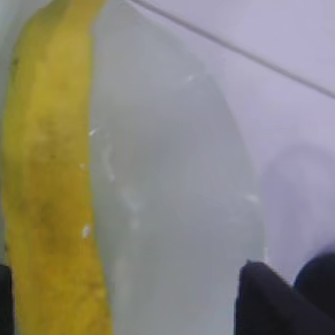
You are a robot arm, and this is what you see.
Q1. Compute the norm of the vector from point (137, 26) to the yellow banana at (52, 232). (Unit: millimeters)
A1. About 106mm.

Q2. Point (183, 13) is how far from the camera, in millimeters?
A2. Around 328mm.

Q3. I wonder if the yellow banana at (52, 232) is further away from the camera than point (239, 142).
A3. No

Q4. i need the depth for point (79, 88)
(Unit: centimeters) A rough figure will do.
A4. It's 25cm away.

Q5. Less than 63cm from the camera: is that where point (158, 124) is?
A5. Yes

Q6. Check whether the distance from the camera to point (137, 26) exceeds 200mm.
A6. Yes

